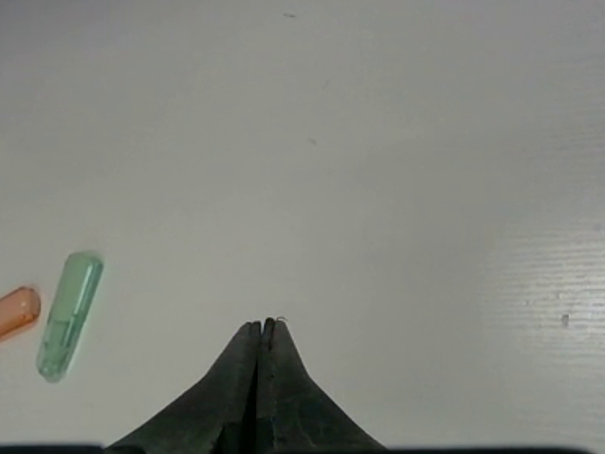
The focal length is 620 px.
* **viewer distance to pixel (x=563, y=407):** 27 centimeters.
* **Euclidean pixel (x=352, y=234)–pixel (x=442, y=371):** 9 centimeters.
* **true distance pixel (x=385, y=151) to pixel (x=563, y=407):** 17 centimeters.
